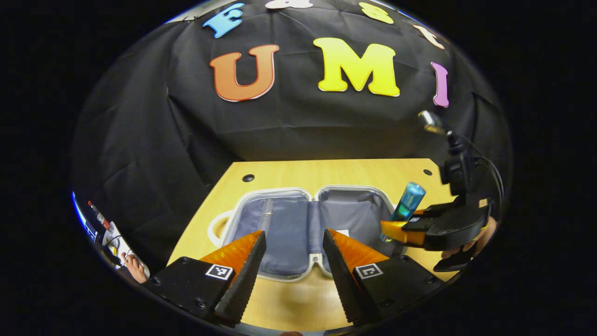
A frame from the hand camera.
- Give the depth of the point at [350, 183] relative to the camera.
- 20.9in
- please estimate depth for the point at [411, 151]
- 23.7in
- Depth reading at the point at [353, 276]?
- 2.5in
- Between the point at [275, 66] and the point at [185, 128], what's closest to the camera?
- The point at [275, 66]
